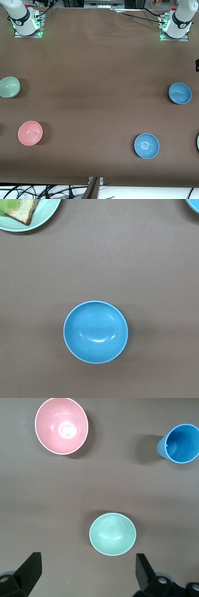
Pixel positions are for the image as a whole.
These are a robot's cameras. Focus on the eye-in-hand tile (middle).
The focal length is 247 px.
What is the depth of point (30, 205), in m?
0.489
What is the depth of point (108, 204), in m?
0.503
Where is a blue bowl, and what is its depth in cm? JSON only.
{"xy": [96, 332], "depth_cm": 55.0}
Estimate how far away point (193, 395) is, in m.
0.596
